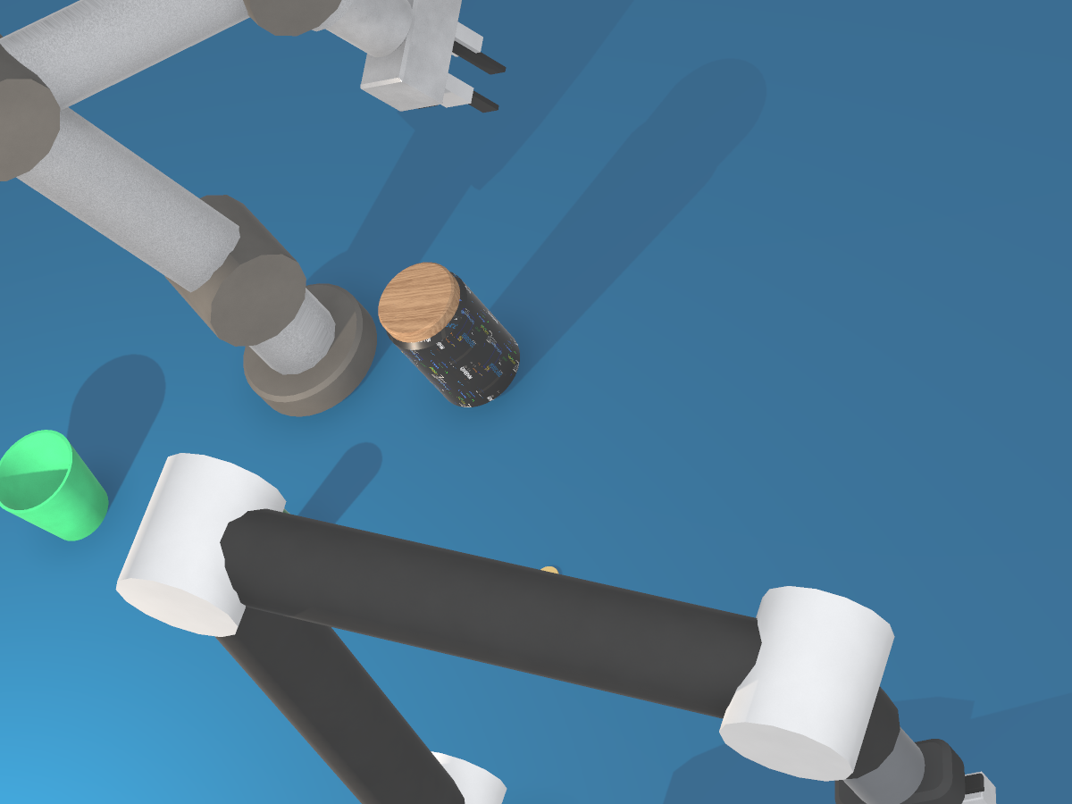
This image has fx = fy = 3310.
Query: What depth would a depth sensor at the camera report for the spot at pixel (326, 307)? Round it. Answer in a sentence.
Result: Relative to the camera, the spot at pixel (326, 307) sits at a depth of 3.0m.
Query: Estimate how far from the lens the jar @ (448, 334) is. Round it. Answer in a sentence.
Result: The estimated depth of the jar @ (448, 334) from the camera is 2.8m.
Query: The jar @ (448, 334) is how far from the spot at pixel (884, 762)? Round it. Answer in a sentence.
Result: Measured in 3D, the distance from the spot at pixel (884, 762) to the jar @ (448, 334) is 0.9m.
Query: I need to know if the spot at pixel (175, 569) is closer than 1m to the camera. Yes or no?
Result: No
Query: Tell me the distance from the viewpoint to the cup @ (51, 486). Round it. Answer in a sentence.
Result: The distance from the camera to the cup @ (51, 486) comes out to 3.1m.
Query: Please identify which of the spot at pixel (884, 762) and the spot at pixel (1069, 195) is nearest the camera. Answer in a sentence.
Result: Weighing the spot at pixel (884, 762) against the spot at pixel (1069, 195) for camera distance, the nearer is the spot at pixel (884, 762).
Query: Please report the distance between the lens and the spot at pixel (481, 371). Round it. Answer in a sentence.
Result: Looking through the camera, the spot at pixel (481, 371) is about 2.9m away.
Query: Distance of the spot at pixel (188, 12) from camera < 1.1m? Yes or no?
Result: No
